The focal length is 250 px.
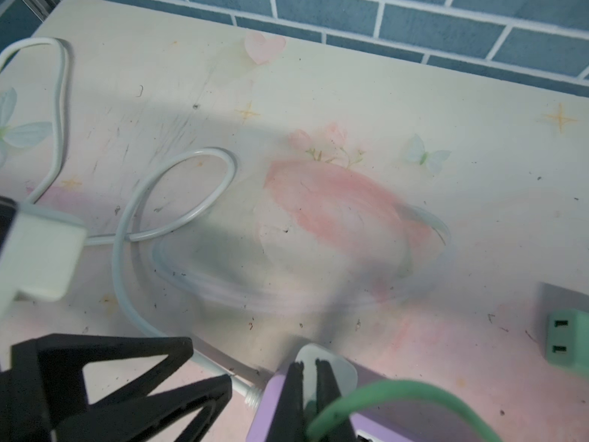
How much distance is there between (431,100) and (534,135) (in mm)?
110

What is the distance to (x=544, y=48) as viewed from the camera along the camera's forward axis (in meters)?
0.258

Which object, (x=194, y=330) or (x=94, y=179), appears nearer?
(x=194, y=330)

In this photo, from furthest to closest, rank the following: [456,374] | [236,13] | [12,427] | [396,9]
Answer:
[236,13], [396,9], [456,374], [12,427]

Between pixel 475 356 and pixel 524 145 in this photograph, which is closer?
pixel 475 356

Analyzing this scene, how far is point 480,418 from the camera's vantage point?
0.180 metres

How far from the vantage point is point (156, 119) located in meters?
0.303

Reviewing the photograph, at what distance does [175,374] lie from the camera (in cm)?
20.6

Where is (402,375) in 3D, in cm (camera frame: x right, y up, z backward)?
(8.5, -11.4, -19.4)

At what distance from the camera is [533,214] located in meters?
0.231

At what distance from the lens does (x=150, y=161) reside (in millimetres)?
282

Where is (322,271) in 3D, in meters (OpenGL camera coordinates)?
(0.026, -0.043, -0.227)

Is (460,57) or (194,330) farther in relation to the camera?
(460,57)

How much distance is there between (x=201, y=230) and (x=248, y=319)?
0.304ft

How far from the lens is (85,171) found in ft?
0.931

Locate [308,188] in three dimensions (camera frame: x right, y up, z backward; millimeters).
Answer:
(15, 30, -258)

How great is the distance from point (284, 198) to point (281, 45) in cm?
20.6

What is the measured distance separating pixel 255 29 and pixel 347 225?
0.971ft

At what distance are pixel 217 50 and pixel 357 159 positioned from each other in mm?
231

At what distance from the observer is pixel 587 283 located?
207mm

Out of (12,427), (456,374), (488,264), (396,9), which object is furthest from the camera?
(396,9)

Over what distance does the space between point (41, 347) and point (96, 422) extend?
0.040 metres

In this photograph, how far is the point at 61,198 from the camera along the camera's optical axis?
0.899 feet
